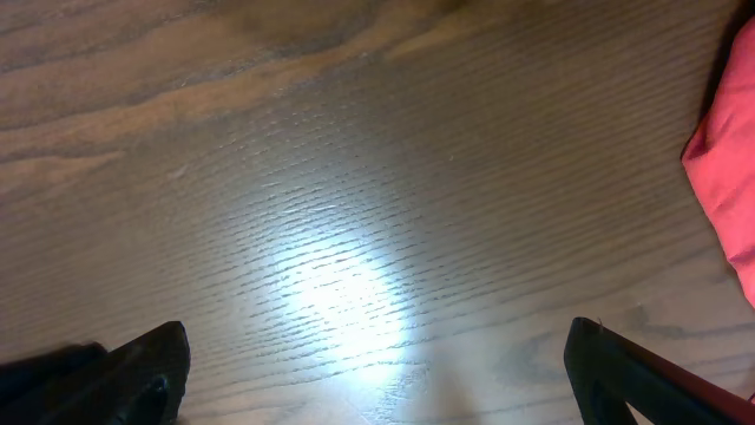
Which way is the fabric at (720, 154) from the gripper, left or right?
Right
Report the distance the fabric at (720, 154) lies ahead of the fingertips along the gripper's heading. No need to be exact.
12 cm
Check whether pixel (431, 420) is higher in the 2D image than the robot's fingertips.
No
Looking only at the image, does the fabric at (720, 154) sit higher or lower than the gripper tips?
Higher
